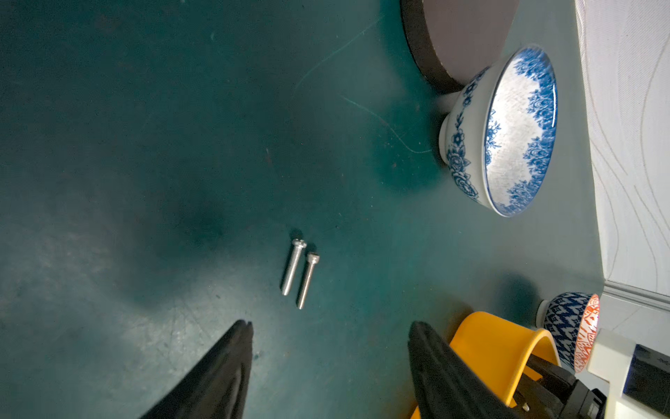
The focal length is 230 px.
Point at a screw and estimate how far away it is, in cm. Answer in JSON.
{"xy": [312, 258], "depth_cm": 14.9}
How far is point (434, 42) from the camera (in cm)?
16.6
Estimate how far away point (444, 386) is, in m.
0.068
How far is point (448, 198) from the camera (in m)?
0.226
